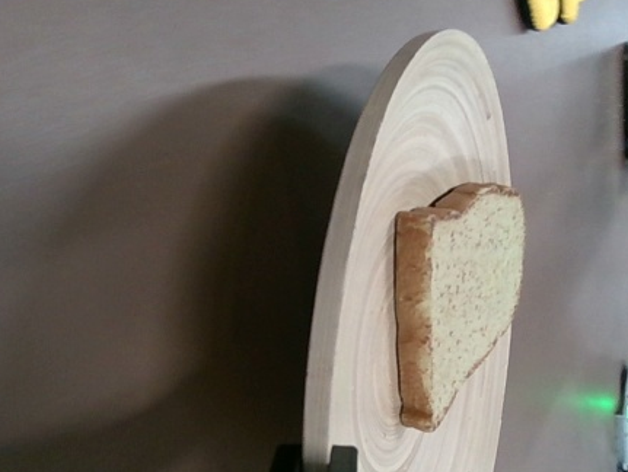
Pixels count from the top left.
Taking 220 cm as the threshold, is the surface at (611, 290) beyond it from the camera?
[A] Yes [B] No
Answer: B
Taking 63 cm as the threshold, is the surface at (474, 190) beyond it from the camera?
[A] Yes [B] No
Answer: B
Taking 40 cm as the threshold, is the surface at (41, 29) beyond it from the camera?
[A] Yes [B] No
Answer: B
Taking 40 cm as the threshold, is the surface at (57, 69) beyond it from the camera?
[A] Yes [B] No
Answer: B
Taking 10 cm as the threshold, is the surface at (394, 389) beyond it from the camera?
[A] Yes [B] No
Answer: A
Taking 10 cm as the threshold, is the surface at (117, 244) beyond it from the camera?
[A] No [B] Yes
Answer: B
